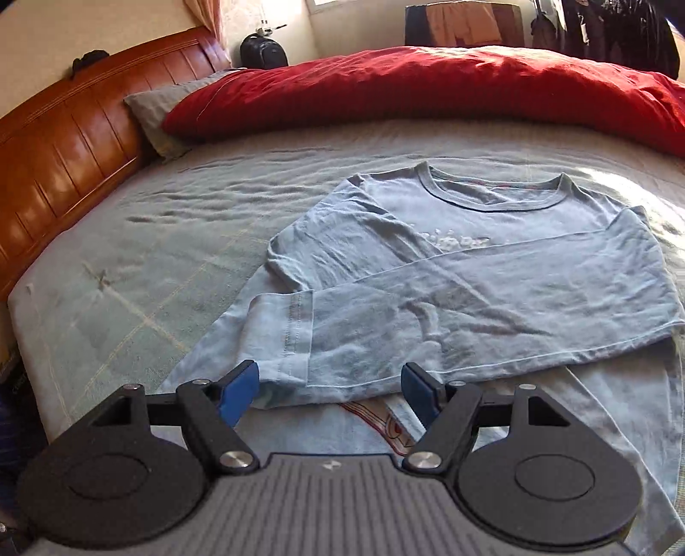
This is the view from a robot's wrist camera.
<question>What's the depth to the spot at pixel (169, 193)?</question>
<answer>635 millimeters</answer>
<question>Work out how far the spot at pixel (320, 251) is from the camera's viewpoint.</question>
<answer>299 millimeters</answer>
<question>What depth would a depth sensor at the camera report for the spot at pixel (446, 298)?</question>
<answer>216 millimeters</answer>
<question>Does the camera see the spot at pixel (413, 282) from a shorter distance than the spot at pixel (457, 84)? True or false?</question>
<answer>True</answer>
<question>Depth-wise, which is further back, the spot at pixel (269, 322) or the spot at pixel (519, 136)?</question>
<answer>The spot at pixel (519, 136)</answer>
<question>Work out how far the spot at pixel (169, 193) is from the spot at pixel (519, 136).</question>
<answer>723 millimeters</answer>
